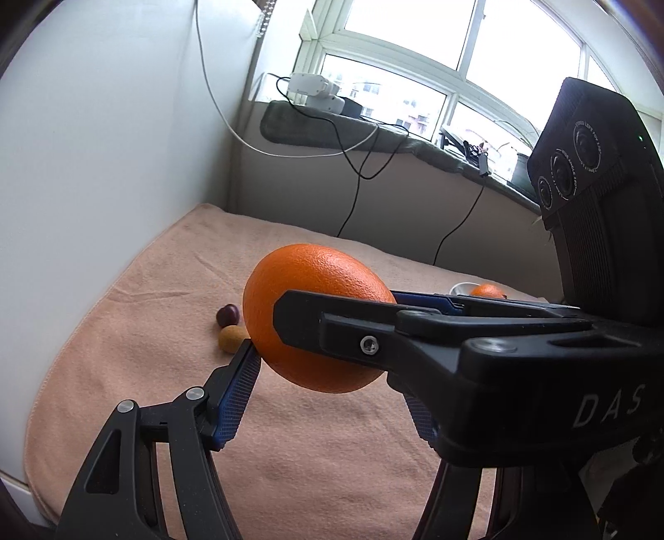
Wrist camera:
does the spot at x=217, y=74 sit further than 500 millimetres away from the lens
no

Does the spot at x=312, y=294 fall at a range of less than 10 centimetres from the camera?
yes

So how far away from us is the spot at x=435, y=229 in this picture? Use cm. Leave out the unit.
52.9

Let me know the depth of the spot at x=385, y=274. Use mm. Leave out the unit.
361

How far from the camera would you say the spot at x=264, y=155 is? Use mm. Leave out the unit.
466

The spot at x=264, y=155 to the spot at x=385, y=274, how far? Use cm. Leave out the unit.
33.9

